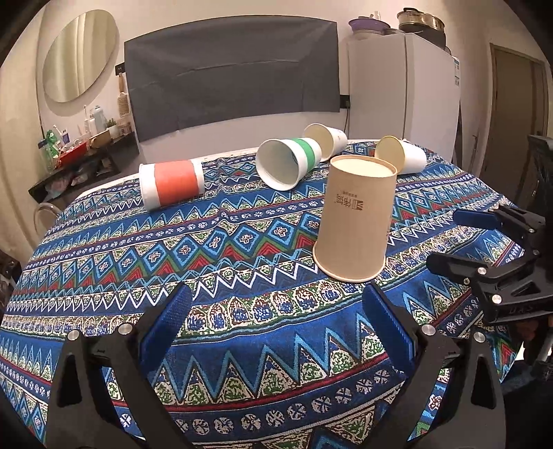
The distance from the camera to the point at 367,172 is 5 inches.
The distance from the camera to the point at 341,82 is 40 inches.
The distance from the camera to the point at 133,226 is 10 inches.
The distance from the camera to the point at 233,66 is 33 inches.
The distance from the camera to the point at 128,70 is 27 inches.
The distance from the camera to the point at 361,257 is 6 inches.
